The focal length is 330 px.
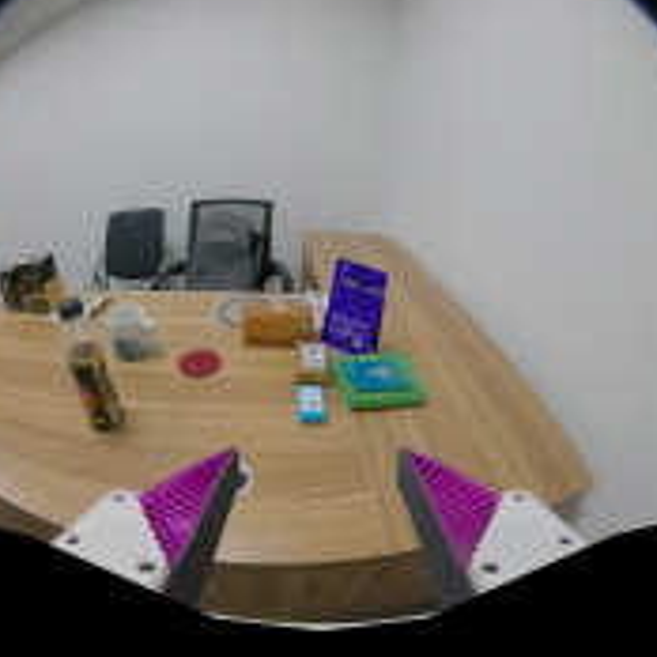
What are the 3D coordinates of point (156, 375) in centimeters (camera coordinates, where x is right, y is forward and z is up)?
(-34.1, 58.8, -9.3)

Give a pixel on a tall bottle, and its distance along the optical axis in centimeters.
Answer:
(96, 379), 40.5 centimeters

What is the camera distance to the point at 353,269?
0.68 meters

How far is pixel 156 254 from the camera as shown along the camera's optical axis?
158.1cm

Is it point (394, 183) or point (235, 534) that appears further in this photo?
point (394, 183)

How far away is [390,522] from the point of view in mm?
390

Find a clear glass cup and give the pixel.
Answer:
(134, 334)

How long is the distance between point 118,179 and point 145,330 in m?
1.61

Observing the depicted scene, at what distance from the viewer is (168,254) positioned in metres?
1.87

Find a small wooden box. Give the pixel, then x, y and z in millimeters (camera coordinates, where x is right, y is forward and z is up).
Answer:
(273, 326), at (-116, 697, 4)

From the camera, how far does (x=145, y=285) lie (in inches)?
77.16

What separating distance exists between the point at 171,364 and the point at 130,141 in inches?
66.68

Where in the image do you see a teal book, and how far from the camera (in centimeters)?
[379,383], 60.3 centimeters

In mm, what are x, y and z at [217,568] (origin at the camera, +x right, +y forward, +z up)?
(-142, 321, -309)

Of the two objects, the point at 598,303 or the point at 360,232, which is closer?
the point at 598,303

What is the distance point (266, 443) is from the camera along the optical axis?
493 mm

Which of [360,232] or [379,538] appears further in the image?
[360,232]

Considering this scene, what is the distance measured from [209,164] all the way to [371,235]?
3.362 feet

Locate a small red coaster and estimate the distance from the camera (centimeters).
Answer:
(198,356), 65.9 centimeters

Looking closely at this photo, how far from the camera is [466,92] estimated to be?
878mm

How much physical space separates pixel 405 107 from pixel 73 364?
1748 mm

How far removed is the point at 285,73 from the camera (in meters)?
1.45

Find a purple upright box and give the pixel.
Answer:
(356, 296)
